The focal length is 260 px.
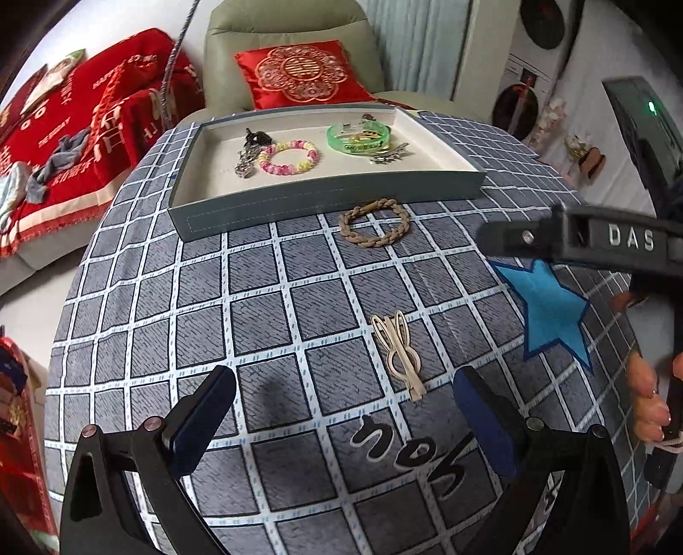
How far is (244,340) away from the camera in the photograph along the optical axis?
141 millimetres

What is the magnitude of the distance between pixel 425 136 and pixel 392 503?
0.38 metres

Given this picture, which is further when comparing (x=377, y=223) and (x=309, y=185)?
(x=377, y=223)

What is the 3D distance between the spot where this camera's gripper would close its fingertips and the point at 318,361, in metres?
0.02

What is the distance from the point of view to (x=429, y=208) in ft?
0.74

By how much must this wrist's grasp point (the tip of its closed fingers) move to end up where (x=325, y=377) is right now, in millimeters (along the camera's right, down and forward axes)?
(-10, 10, 3)

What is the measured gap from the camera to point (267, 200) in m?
0.18

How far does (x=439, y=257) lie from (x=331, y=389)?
0.411 ft

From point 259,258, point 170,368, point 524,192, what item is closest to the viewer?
point 170,368

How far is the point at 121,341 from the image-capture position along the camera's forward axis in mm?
131

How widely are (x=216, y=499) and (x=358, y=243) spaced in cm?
18.6

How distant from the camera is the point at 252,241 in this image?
18.6 centimetres

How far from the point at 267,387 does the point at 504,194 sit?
1.069ft

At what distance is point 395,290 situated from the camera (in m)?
0.17

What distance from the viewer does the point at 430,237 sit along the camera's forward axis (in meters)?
0.20

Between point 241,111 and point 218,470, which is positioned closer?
point 218,470

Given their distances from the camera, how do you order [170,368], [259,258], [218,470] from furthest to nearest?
[259,258] → [170,368] → [218,470]

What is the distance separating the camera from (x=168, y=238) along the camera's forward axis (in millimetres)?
184

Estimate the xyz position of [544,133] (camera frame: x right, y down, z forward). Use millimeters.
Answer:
(1551, -1225, 1312)

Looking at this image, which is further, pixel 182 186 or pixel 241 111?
pixel 241 111

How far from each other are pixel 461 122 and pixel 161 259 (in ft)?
1.90

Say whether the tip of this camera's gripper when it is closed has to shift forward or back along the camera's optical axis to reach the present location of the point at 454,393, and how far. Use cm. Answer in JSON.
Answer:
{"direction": "back", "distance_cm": 2.5}

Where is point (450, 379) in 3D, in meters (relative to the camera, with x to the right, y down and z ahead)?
(0.061, 0.050, 0.136)

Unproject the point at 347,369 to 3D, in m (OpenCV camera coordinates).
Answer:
(0.002, 0.041, 0.137)

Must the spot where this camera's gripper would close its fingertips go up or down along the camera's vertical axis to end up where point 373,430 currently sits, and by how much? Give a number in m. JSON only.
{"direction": "down", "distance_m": 0.034}

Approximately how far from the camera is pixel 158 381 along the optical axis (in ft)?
0.40

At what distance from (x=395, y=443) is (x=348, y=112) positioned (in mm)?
393
